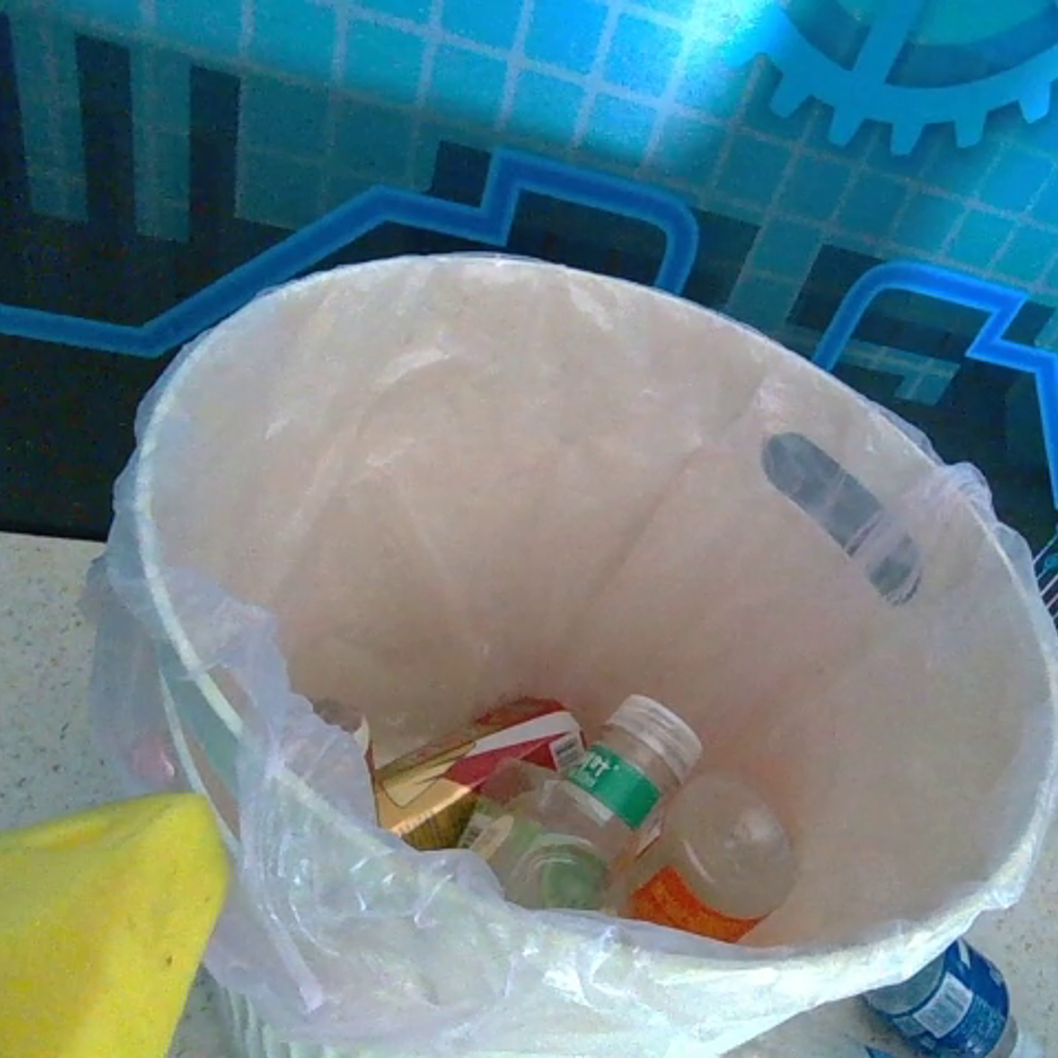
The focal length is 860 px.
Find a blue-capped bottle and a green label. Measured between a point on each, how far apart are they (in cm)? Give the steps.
Blue-capped bottle: at (951, 1008), depth ≈ 43.1 cm
Green label: at (618, 783), depth ≈ 33.6 cm
Gap in the image plane ≈ 22.0 cm
Depth gap = 43.1 - 33.6 = 9.5 cm
Straight-line distance = √(gap in the image plane² + depth gap²) = √(22.0² + 9.5²) = 24.0 cm
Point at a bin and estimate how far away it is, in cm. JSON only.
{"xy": [426, 490], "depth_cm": 36.8}
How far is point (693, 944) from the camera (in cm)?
15.4
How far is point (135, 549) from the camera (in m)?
0.174
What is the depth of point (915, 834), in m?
0.270
